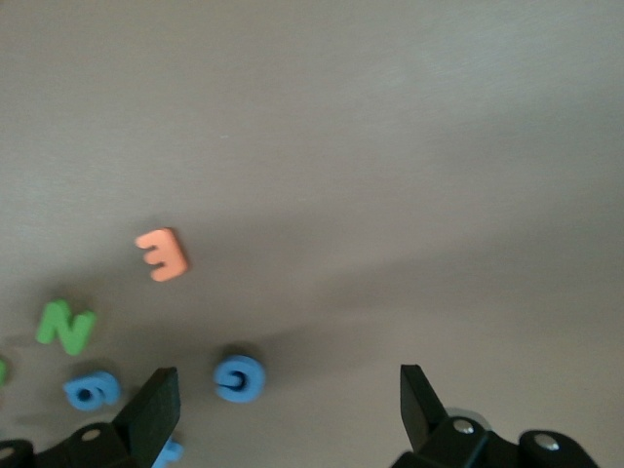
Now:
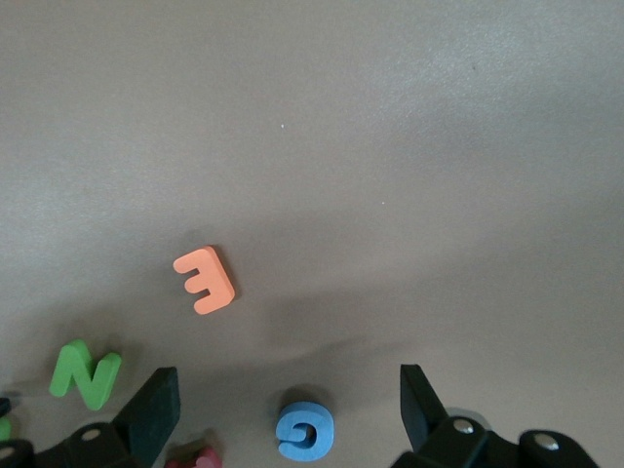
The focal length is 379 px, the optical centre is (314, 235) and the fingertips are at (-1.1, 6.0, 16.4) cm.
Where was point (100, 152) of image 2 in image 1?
[83, 151]
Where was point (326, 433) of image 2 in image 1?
[256, 380]
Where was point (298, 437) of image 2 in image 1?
[233, 382]
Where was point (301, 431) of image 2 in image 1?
[235, 377]
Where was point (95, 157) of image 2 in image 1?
[78, 154]
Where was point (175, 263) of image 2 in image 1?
[136, 240]
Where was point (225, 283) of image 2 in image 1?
[179, 258]
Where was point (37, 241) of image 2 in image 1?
[30, 219]
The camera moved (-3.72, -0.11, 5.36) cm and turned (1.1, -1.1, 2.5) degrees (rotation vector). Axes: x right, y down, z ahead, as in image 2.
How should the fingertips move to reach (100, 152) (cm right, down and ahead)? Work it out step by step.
Same point in image 1: (83, 151)
Lens distortion: small
Corrected for the turn = (83, 151) rotated by (-1.1, 1.1, -2.5) degrees = (90, 169)
Shift in y = 169 − 152 = 17 px
Pixels from centre = 169 − 235 = -66 px
Depth = (focal length × move down − pixels from centre × move ahead) / shift = (379 × (-0.11) − (-66) × 5.36) / 17 = (-41.69 − (-353.76)) / 17 = 312.07 / 17 = 18.4 cm
Right of the camera = (x − centre x) × depth / focal length = (100 − 314) × 18.4 / 379 = -10.4 cm
Down from the camera = (y − centre y) × depth / focal length = (152 − 235) × 18.4 / 379 = -4.0 cm
From the fingertips = (right, down, depth) − fingertips = (-10.4, -4.0, 18.4) − (-1.1, 6.0, 16.4) = (-9.3, -10.0, 2.0) cm
Between the fingers? no
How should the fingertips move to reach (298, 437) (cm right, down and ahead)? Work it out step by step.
Same point in image 1: (233, 382)
Lens distortion: small
Corrected for the turn = (233, 382) rotated by (-1.1, 1.1, -2.5) degrees = (247, 393)
Shift in x = 247 − 298 = -51 px
Pixels from centre = 247 − 314 = -67 px
Depth = (focal length × move right − pixels from centre × move ahead) / shift = (379 × (-3.72) − (-67) × 5.36) / (-51) = (-1409.88 − (-359.12)) / (-51) = -1050.76 / (-51) = 20.6 cm
Right of the camera = (x − centre x) × depth / focal length = (298 − 314) × 20.6 / 379 = -0.9 cm
Down from the camera = (y − centre y) × depth / focal length = (437 − 235) × 20.6 / 379 = 11.0 cm
From the fingertips = (right, down, depth) − fingertips = (-0.9, 11.0, 20.6) − (-1.1, 6.0, 16.4) = (0.2, 5.0, 4.2) cm
Between the fingers? no
